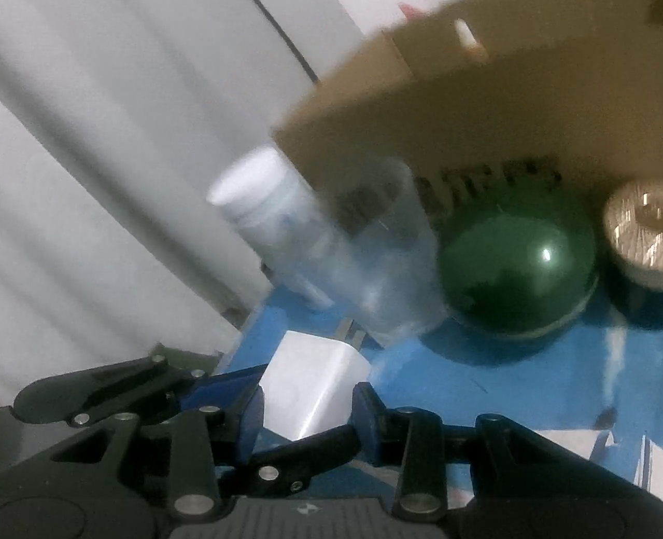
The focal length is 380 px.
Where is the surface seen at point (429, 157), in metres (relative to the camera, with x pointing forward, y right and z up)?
(0.184, 0.049, 0.056)

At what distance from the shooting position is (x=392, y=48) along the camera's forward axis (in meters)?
0.328

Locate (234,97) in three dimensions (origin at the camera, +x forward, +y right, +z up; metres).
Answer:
(1.146, -0.306, 0.564)

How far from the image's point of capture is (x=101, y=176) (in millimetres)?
830

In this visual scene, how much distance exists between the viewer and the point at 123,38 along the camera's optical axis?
2.861ft

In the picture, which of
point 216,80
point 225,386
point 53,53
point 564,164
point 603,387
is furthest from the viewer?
point 216,80

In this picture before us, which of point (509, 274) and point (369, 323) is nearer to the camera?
point (509, 274)

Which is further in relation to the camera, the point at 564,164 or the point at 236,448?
the point at 564,164

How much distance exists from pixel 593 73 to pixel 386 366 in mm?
174

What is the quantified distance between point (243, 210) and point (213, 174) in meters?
1.022

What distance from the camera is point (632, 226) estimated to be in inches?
4.86

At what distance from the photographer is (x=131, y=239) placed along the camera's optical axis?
86.7 cm

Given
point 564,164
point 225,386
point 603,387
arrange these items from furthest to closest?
point 225,386
point 564,164
point 603,387

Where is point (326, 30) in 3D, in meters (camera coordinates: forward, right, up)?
(1.116, -0.006, 0.794)

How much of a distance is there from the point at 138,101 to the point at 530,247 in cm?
112.1

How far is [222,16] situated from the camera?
1.060 meters

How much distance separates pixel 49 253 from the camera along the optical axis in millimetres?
733

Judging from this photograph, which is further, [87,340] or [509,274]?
[87,340]

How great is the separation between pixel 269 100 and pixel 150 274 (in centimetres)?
71.2

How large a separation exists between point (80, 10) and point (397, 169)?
1.169 m

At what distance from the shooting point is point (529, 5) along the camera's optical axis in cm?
24.3

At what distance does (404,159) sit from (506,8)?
220mm

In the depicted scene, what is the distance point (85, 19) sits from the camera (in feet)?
2.533
